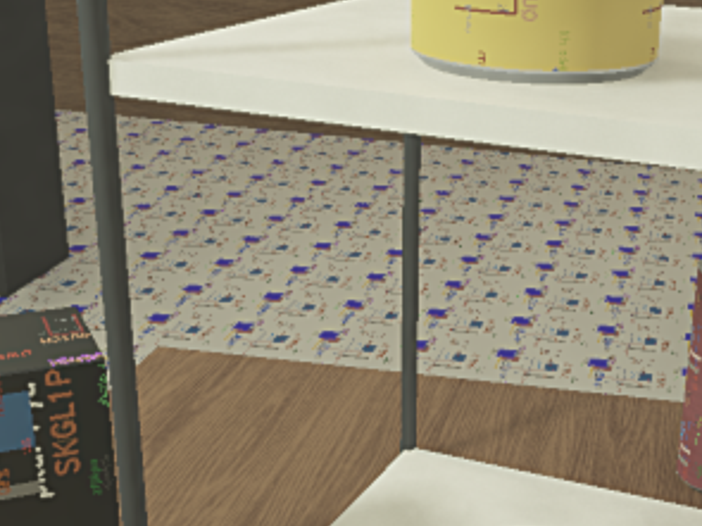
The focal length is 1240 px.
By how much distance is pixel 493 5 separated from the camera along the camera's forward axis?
38.6 centimetres

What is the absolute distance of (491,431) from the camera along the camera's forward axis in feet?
2.500

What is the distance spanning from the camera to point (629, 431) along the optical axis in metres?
0.759

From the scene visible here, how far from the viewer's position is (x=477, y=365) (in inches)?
95.08

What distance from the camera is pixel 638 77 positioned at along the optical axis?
1.339 feet
